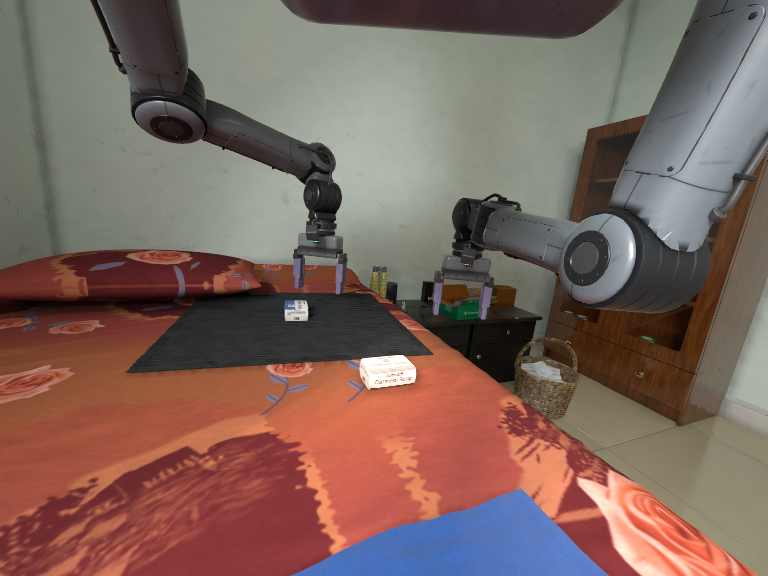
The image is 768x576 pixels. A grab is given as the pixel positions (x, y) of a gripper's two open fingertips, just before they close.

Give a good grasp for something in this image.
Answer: [[356, 368], [378, 392]]

